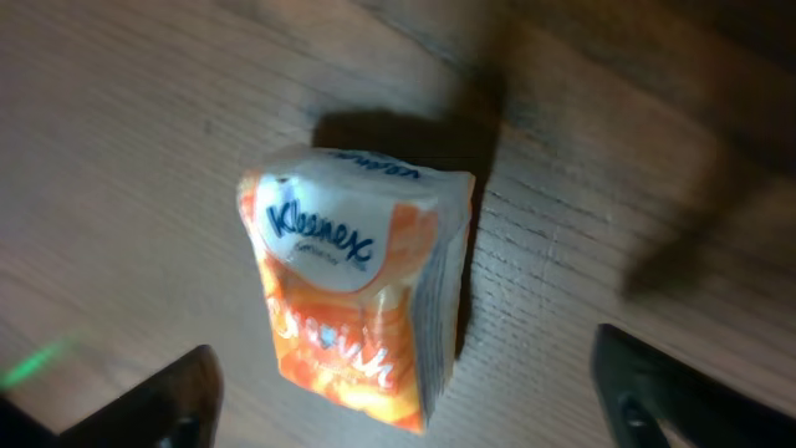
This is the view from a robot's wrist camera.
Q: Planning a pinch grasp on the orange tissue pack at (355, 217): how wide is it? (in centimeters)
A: 5.5 centimeters.
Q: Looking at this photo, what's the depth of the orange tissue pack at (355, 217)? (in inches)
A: 3.6 inches.
